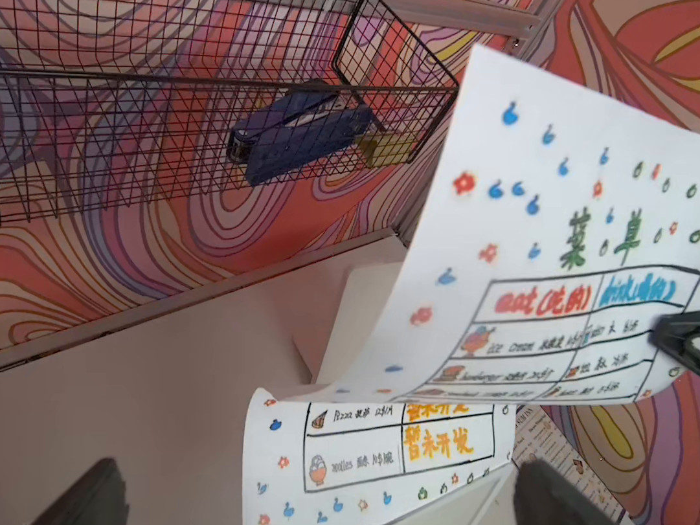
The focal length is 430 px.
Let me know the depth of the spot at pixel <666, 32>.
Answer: 61.3 cm
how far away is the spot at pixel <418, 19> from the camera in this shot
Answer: 53.7 cm
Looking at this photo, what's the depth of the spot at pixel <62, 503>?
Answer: 7.7 cm
